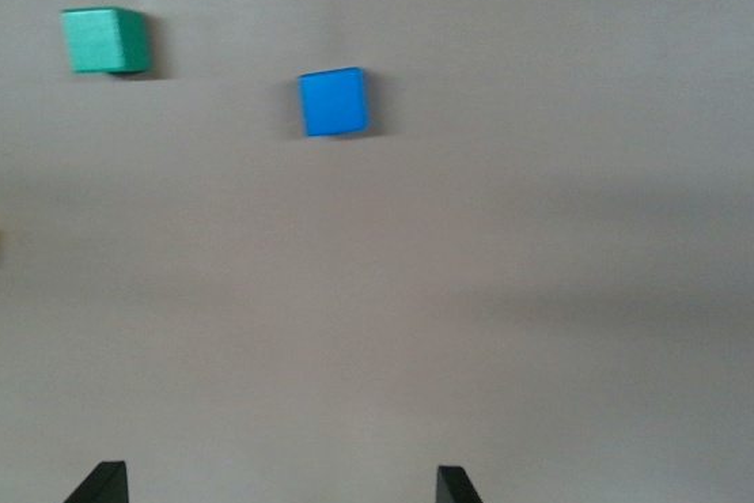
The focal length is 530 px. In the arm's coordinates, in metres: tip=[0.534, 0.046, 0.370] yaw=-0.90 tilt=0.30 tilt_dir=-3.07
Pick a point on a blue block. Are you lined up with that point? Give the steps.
Blue block: at (333, 94)
Going straight down, the gripper lands at: (373, 212)
Gap right in the picture ≈ -0.032 m
Gap up in the picture ≈ 0.107 m
Picture right, in the arm's axes = (cos(yaw), sin(yaw)) = (cos(-0.90), sin(-0.90)) = (0.622, -0.783)
Picture up, in the arm's axes = (-sin(yaw), cos(yaw)) = (0.783, 0.622)
Move = gap right × picture right + gap up × picture up = -0.032 × (0.622, -0.783) + 0.107 × (0.783, 0.622) = (0.064, 0.092) m
Goal = tip + move = (0.534, 0.046) + (0.064, 0.092) = (0.598, 0.138) m
Distance to move = √(0.064² + 0.092²) = 0.112 m
Lined up (within 0.02 m)? 0.112 ≥ 0.02, so no
